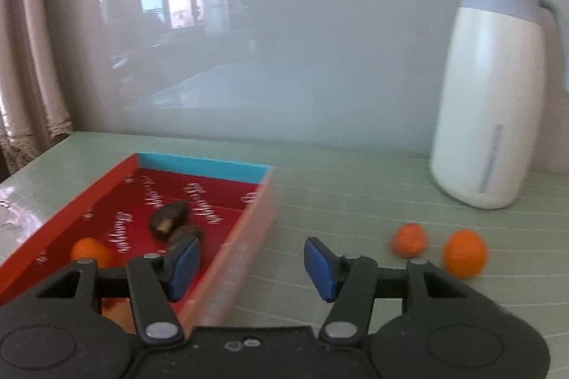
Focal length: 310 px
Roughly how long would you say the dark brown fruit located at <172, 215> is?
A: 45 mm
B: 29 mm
A: 45 mm
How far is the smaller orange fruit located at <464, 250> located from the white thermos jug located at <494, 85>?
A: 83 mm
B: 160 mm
B: 160 mm
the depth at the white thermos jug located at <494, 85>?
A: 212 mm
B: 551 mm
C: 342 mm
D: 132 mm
A: 212 mm
